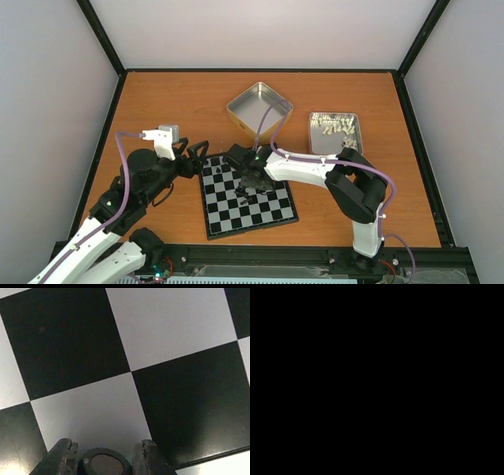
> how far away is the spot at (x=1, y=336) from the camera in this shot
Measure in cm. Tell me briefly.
Depth: 9.2 centimetres.
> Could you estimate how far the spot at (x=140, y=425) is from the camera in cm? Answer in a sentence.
That's 9.8 centimetres.
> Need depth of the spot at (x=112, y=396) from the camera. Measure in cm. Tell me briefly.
Somewhere near 9.6 centimetres.
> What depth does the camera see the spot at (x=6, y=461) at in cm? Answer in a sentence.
The depth is 10.1 centimetres.
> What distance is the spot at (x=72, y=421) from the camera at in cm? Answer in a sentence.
It's about 9.8 centimetres away.
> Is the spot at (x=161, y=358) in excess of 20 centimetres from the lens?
no
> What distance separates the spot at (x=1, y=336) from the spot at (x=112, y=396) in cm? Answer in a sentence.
It's about 3.7 centimetres.
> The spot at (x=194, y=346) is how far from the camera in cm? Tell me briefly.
About 9.3 centimetres.
